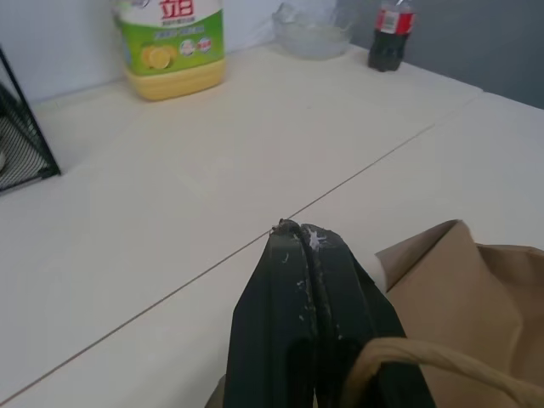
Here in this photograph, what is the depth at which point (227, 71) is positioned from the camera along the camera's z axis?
574 millimetres

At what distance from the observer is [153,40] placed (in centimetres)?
42.2

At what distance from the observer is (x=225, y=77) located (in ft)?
1.821

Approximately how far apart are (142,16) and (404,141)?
35.7cm

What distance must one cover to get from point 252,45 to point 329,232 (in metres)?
0.671

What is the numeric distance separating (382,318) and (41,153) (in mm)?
411

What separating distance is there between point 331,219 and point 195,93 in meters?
0.313

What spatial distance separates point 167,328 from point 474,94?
570 millimetres

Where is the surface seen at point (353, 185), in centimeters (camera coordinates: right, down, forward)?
(8.8, -2.0, 35.8)

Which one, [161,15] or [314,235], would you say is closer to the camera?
[314,235]

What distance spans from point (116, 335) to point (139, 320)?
1.8cm

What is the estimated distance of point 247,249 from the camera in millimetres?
291

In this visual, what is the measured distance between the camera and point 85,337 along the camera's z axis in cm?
22.8

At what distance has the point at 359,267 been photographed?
7.5 centimetres

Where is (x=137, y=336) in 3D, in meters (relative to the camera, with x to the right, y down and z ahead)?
(-0.092, 0.092, 0.231)

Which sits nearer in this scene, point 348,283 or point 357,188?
point 348,283

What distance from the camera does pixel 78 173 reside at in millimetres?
357

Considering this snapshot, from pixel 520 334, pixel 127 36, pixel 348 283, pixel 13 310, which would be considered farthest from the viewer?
pixel 127 36

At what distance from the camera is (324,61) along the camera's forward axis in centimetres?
62.7

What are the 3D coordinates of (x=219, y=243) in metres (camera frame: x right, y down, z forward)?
(-0.044, 0.034, 0.295)

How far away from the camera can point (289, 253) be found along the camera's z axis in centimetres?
7.4

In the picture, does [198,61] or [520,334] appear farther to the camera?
[198,61]

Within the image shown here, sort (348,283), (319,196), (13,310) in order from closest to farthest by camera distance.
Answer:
1. (348,283)
2. (13,310)
3. (319,196)
